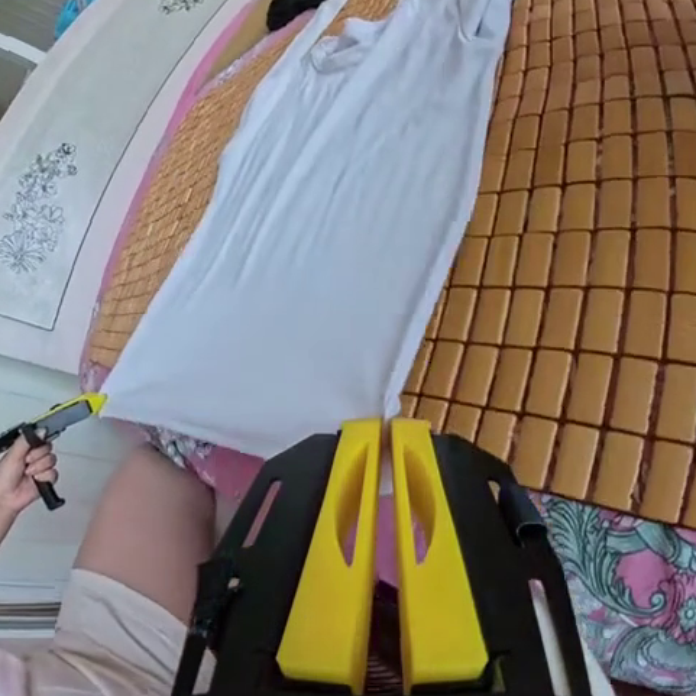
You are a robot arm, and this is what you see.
Does the spot at pixel <128, 654> or the spot at pixel <132, 534> sit farther from the camera?
A: the spot at pixel <132, 534>
B: the spot at pixel <128, 654>
Answer:
A
For the spot at pixel <49, 178> and the spot at pixel <624, 355>, whose distance to the camera is larger?
A: the spot at pixel <49, 178>
B: the spot at pixel <624, 355>
Answer:
A
As seen in the photo, which lies farther from the camera: the spot at pixel <301, 307> or the spot at pixel <78, 282>?
A: the spot at pixel <301, 307>
B: the spot at pixel <78, 282>
Answer:
B
